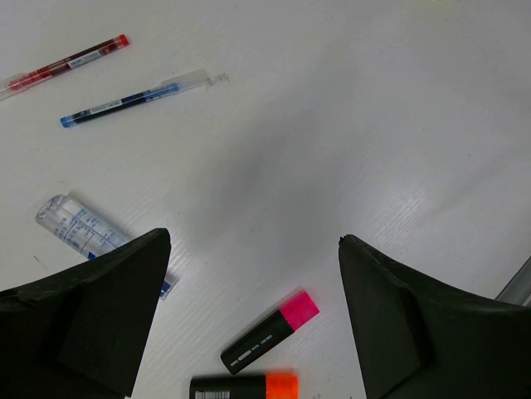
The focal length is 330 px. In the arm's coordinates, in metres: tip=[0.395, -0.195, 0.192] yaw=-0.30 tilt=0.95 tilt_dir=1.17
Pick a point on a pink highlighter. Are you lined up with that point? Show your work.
Pink highlighter: pixel (270, 330)
Spot straight below the gripper: (234, 230)
Offset right in the image ≈ 0.035 m
Offset up in the image ≈ -0.096 m
Image right, in the arm's axes = (cos(yaw), sin(yaw)) = (cos(-0.30), sin(-0.30)) = (0.955, -0.296)
Image up, in the arm's axes = (-sin(yaw), cos(yaw)) = (0.296, 0.955)
Move = offset right * image right + offset up * image up = 0.035 * (0.955, -0.296) + (-0.096) * (0.296, 0.955) = (0.005, -0.102) m
New position = tip + move = (0.395, -0.195) + (0.005, -0.102) = (0.400, -0.297) m
Length of the move = sqrt(0.005^2 + (-0.102)^2) = 0.102 m
Lined up (within 0.02 m)? 0.102 >= 0.02, so no
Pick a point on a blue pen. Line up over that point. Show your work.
Blue pen: pixel (124, 101)
Spot straight below the gripper: (234, 230)
Offset right in the image ≈ -0.106 m
Offset up in the image ≈ 0.121 m
Image right, in the arm's axes = (cos(yaw), sin(yaw)) = (cos(-0.30), sin(-0.30)) = (0.955, -0.296)
Image up, in the arm's axes = (-sin(yaw), cos(yaw)) = (0.296, 0.955)
Move = offset right * image right + offset up * image up = -0.106 * (0.955, -0.296) + 0.121 * (0.296, 0.955) = (-0.065, 0.147) m
New position = tip + move = (0.395, -0.195) + (-0.065, 0.147) = (0.330, -0.048) m
Length of the move = sqrt((-0.065)^2 + 0.147^2) = 0.161 m
Already lined up (within 0.02 m)? 0.161 >= 0.02, so no
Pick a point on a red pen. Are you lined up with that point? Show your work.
Red pen: pixel (61, 65)
Spot straight below the gripper: (234, 230)
Offset right in the image ≈ -0.162 m
Offset up in the image ≈ 0.153 m
Image right, in the arm's axes = (cos(yaw), sin(yaw)) = (cos(-0.30), sin(-0.30)) = (0.955, -0.296)
Image up, in the arm's axes = (-sin(yaw), cos(yaw)) = (0.296, 0.955)
Move = offset right * image right + offset up * image up = -0.162 * (0.955, -0.296) + 0.153 * (0.296, 0.955) = (-0.109, 0.194) m
New position = tip + move = (0.395, -0.195) + (-0.109, 0.194) = (0.286, -0.001) m
Length of the move = sqrt((-0.109)^2 + 0.194^2) = 0.223 m
Lined up (within 0.02 m)? 0.223 >= 0.02, so no
